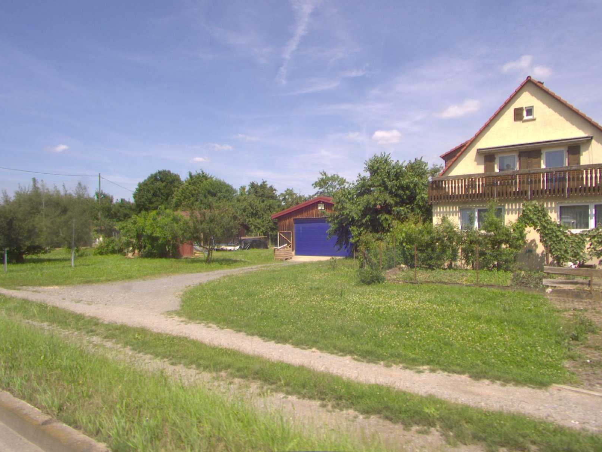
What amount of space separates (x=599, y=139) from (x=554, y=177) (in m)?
3.46

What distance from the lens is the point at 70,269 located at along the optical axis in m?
18.7

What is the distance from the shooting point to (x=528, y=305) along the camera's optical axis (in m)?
8.85

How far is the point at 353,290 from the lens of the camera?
36.1 ft

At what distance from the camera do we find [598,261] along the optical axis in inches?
611

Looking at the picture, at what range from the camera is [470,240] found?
16.3 meters

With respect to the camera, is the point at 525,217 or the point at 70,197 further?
the point at 70,197

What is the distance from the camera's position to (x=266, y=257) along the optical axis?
102ft

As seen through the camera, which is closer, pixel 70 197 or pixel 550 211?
pixel 550 211

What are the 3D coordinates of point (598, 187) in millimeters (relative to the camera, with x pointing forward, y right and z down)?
(15303, 12616, -1550)

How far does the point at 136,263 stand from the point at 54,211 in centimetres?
487

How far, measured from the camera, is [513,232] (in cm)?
1604

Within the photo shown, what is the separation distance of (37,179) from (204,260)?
36353 millimetres

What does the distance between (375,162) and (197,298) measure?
59.8 feet

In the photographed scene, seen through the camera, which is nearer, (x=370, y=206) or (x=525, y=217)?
(x=525, y=217)

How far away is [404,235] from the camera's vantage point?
1725cm

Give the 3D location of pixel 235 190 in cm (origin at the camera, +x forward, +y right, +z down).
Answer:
(6071, -1065, -553)

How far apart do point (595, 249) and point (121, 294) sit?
1832 cm

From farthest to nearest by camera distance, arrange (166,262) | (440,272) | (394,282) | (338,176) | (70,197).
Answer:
(338,176)
(166,262)
(70,197)
(440,272)
(394,282)

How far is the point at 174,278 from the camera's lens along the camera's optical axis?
17112 mm

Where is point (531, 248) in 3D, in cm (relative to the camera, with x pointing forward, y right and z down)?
(1686, 1074, 100)

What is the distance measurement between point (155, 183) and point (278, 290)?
194ft

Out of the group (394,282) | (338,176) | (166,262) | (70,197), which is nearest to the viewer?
(394,282)
